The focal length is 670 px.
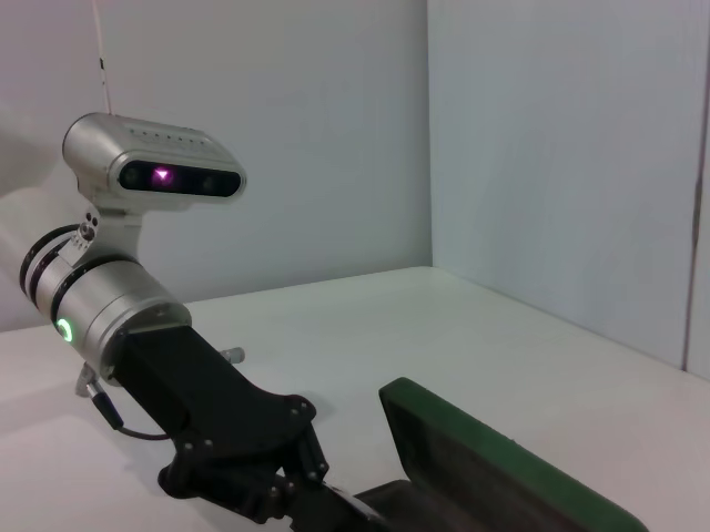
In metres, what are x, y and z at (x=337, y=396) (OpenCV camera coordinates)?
(-0.021, 0.107, 0.559)

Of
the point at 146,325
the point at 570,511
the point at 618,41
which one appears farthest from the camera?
the point at 618,41

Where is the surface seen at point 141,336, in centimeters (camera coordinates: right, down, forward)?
(-11.1, 3.5, 34.0)

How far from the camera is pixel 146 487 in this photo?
0.439 metres

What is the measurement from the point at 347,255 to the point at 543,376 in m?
0.372

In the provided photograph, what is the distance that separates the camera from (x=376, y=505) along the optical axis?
370mm

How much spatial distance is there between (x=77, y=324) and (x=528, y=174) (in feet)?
1.643

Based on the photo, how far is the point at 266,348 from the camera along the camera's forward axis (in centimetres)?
66.0

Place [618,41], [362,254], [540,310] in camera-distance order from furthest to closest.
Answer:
[362,254] > [540,310] > [618,41]

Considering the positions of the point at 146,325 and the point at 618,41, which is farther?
the point at 618,41

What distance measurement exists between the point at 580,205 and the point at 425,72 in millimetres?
324

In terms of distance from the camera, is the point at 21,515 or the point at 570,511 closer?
the point at 570,511

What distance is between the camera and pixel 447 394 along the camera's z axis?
1.839ft

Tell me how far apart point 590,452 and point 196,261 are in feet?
1.656

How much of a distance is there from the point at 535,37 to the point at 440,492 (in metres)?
0.482

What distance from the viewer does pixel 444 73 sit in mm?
822

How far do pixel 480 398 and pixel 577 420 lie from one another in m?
0.077

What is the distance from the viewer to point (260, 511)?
0.959 feet

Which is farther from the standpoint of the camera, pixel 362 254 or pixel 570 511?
pixel 362 254

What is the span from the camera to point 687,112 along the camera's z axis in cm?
51.9

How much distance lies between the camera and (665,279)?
1.856 feet

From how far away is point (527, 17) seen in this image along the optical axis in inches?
26.31

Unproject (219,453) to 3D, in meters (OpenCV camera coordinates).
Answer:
(-0.062, 0.080, 0.290)
